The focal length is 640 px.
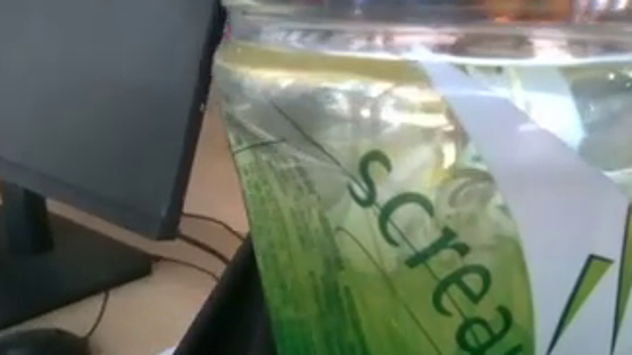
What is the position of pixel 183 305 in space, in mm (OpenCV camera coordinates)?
(-110, 109, 542)

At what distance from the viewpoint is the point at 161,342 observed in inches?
19.17

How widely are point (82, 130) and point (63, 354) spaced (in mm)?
149

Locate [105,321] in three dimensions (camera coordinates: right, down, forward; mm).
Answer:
(-163, 114, 511)

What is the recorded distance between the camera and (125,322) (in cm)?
51.0

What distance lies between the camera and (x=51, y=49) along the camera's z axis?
0.456 meters

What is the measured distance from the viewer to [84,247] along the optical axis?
0.613 meters

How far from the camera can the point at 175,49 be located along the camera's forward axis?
15.30 inches

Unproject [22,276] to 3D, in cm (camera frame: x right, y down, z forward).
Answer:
(-24.2, 8.5, 55.6)

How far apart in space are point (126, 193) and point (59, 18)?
13.2cm

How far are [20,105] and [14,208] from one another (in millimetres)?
139

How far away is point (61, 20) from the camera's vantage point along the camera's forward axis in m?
0.451

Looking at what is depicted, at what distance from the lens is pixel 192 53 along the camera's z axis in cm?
38.1

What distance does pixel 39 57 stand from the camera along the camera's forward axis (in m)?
0.465

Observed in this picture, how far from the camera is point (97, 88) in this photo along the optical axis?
42.7 centimetres
